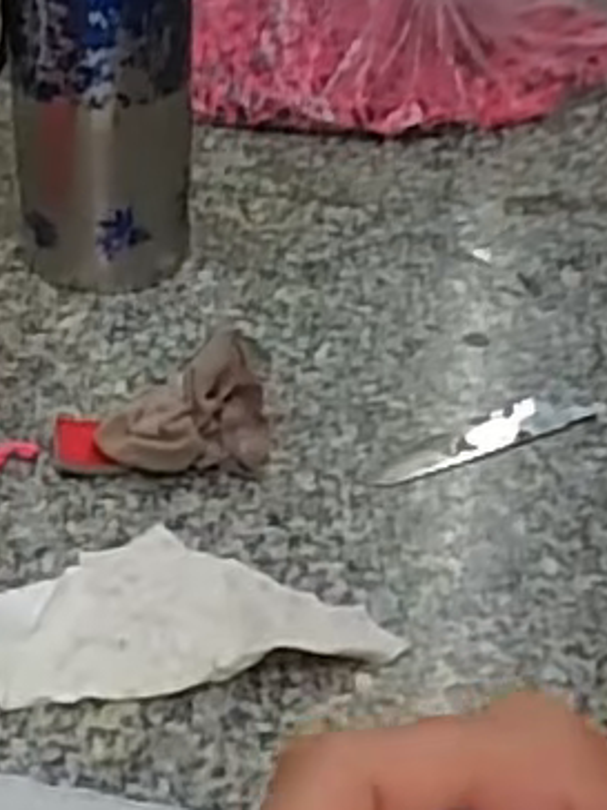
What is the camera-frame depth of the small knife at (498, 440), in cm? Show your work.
Opposite edges: (375, 485), (597, 406)
True size across the view ~ 9.5 cm
Size in pixels = sqrt((597 - 375)**2 + (485 - 406)**2) = 236 px
Focal length ~ 1360 px
Depth = focal length * true size / size in pixels = 1360 * 9.5 / 236 = 54.7 cm
